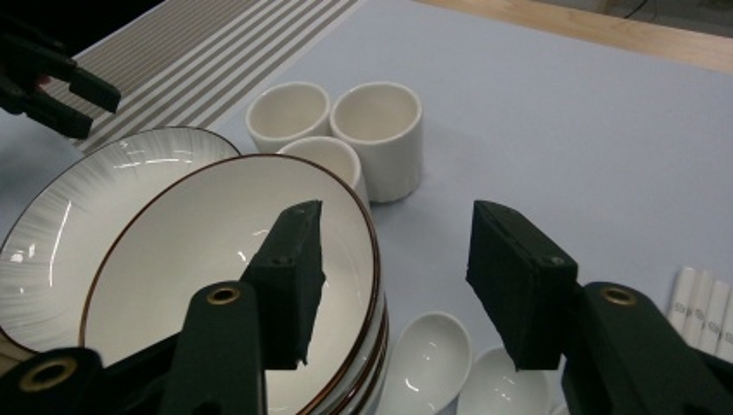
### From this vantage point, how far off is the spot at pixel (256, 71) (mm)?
424 mm or so.

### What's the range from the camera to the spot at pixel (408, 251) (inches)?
10.5 in, roughly.

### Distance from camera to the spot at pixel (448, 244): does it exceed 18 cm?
yes

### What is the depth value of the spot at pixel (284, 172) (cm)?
Around 16.7 cm.

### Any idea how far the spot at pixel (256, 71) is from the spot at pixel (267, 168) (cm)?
That's roughly 30.0 cm.

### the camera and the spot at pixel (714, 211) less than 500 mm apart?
yes

